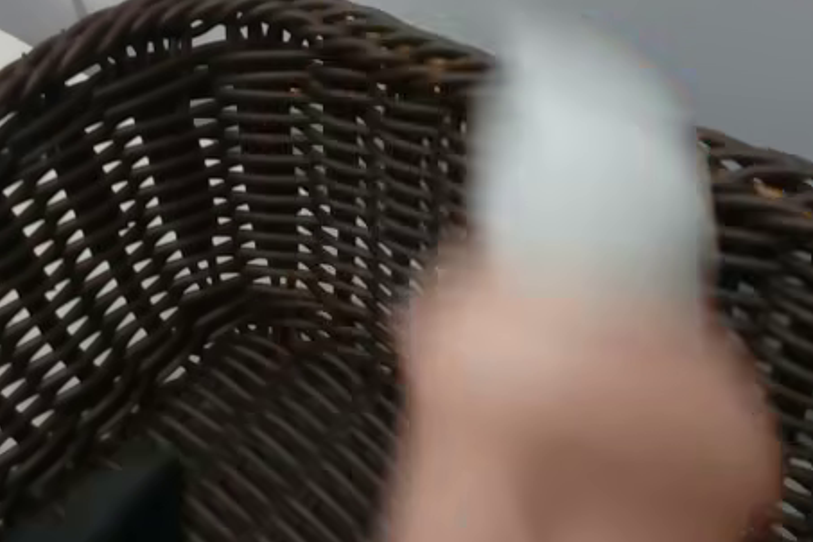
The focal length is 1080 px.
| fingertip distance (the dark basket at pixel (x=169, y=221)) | 224 millimeters |
